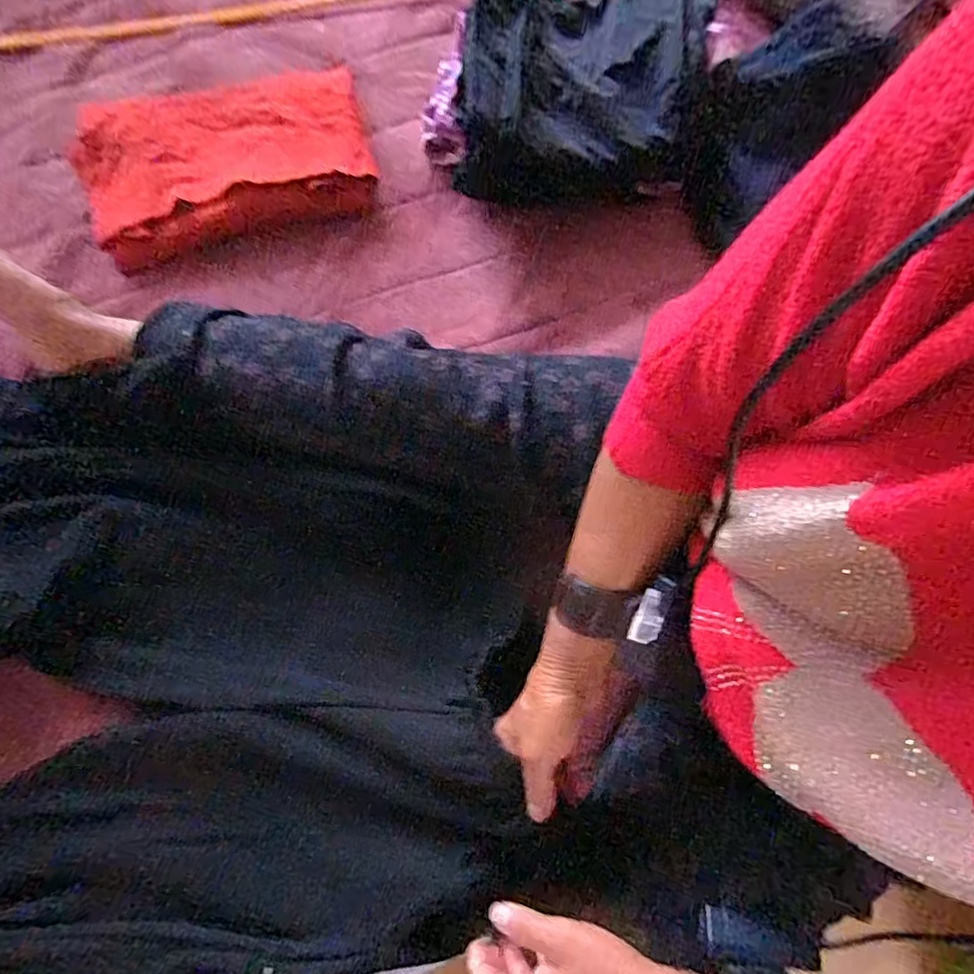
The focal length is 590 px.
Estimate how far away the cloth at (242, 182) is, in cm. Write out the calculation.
Edge pixels: (86, 195), (365, 123)
Real size ~ 32.4 cm
Apparent size = sqrt((365 - 86)**2 + (195 - 123)**2) = 288 px
Distance from the camera = focal length * real size / apparent size = 590 * 32.4 / 288 = 66.4 cm
